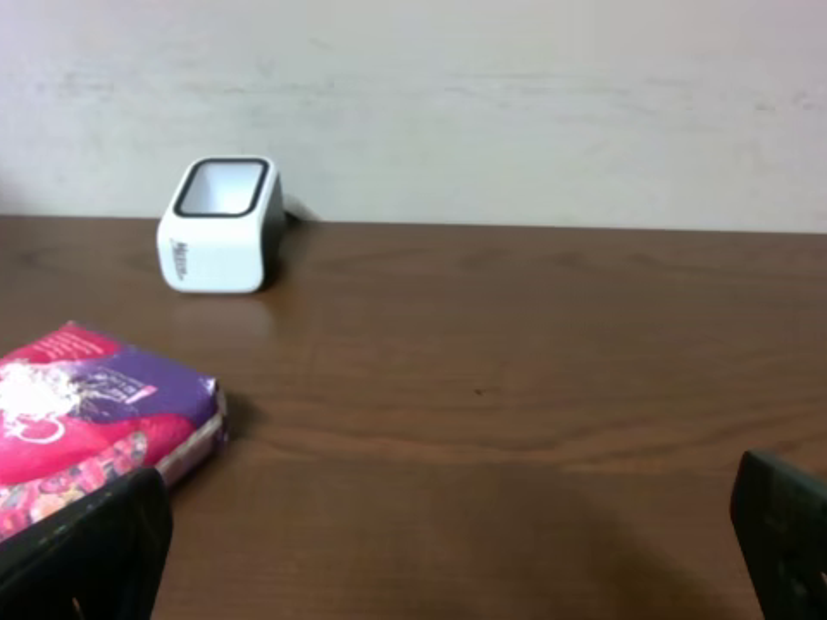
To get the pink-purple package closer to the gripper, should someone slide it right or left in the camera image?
right
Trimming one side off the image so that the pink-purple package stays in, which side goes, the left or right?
right
